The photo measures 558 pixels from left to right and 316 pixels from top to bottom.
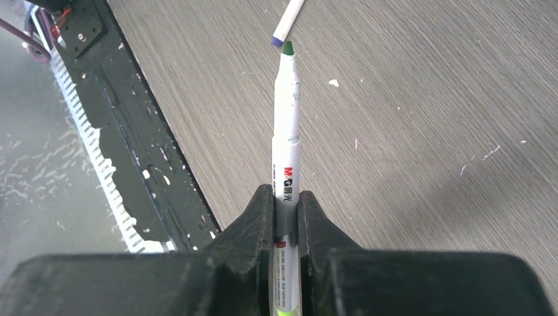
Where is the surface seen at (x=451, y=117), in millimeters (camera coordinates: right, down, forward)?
(151, -36, 284)

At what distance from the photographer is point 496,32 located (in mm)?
273

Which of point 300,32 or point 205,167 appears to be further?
point 205,167

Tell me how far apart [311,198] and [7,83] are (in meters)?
0.63

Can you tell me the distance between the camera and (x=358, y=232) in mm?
312

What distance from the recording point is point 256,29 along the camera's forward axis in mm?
370

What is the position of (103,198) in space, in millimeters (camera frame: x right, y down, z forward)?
(-231, 54, 449)

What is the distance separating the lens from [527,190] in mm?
258

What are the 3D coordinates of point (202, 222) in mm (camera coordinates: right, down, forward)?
(-87, 73, 386)

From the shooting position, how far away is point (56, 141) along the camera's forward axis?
19.43 inches

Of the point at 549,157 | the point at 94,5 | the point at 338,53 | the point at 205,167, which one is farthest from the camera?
the point at 94,5

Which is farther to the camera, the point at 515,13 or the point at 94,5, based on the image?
the point at 94,5

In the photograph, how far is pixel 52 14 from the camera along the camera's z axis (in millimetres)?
491

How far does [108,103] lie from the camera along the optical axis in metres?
0.45

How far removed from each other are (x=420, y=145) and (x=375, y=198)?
2.49 inches

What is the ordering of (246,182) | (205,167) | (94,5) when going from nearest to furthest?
(246,182) → (205,167) → (94,5)

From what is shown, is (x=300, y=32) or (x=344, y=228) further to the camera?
(x=300, y=32)

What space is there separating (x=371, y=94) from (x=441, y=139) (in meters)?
0.08

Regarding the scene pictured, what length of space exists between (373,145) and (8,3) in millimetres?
642

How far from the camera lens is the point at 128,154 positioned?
1.426 ft

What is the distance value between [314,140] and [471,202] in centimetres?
15.2

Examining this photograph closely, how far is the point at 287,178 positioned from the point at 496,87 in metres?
0.25

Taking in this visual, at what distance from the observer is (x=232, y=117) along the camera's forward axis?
37.6cm
